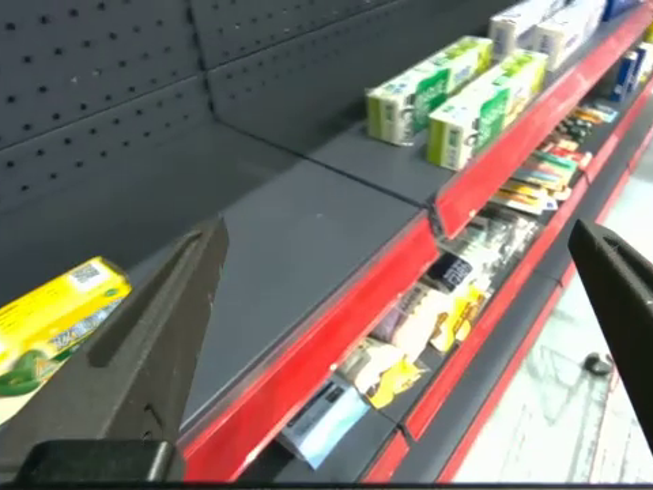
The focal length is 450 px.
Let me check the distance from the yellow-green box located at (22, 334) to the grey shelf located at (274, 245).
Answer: Around 172mm.
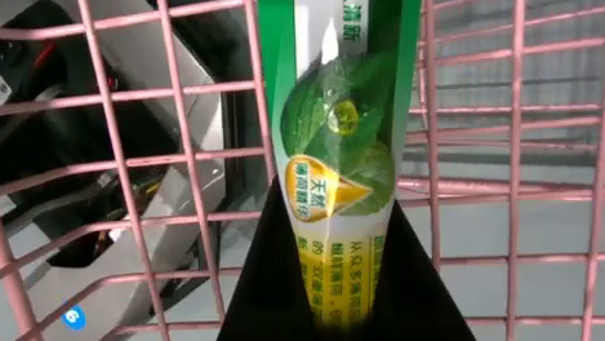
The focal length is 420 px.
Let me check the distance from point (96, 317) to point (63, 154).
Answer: Around 265mm.
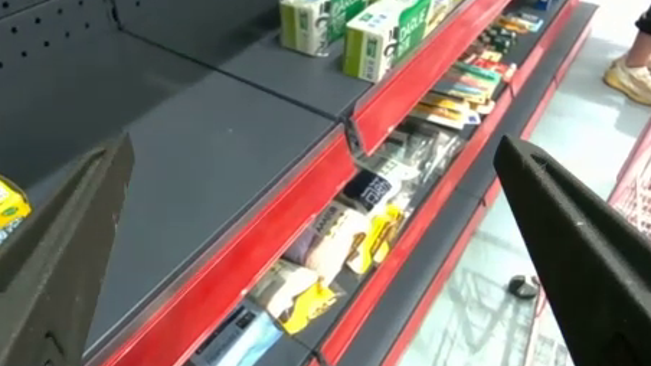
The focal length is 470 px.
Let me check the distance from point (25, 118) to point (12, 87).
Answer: Around 65mm.
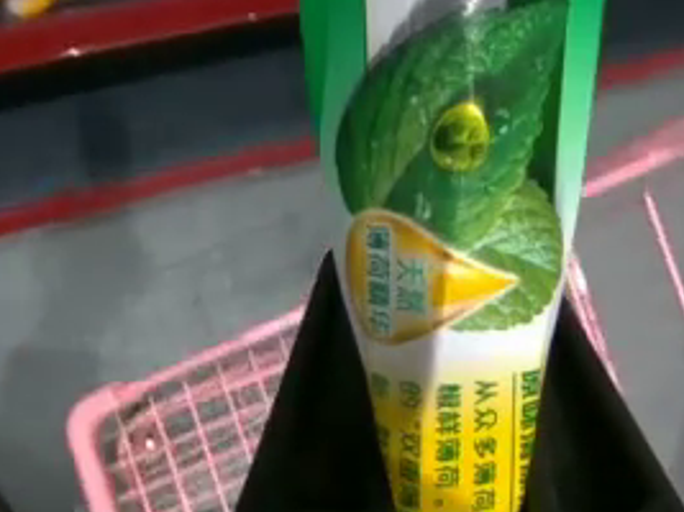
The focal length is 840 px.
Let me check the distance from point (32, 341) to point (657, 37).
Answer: Around 999mm.
